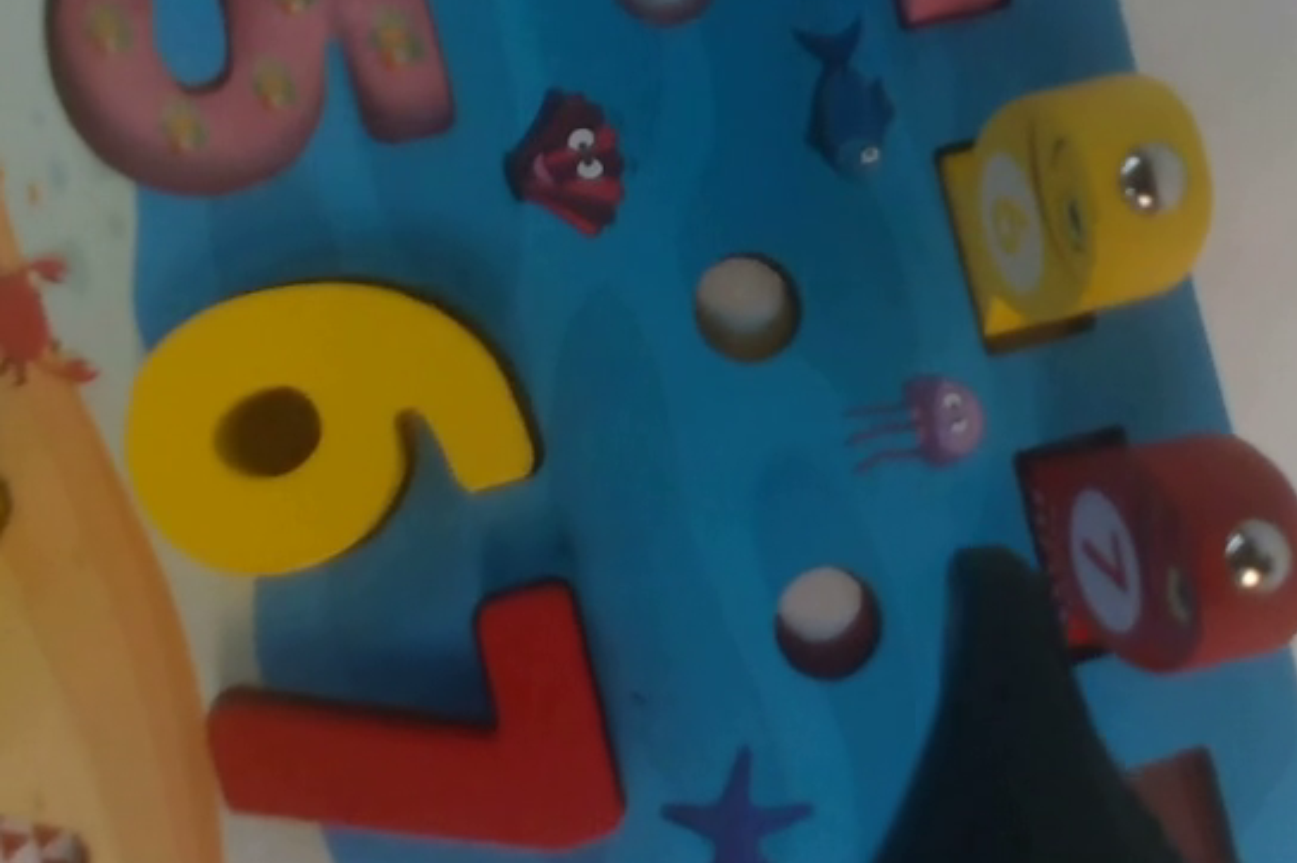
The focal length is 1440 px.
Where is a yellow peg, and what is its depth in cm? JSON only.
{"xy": [1078, 218], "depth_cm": 14.2}
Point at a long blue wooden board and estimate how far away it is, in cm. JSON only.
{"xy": [668, 141], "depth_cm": 16.6}
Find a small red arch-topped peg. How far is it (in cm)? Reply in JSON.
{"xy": [1174, 554], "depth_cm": 14.5}
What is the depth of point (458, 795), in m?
0.156
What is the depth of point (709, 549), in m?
0.164
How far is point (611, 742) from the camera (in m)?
0.161
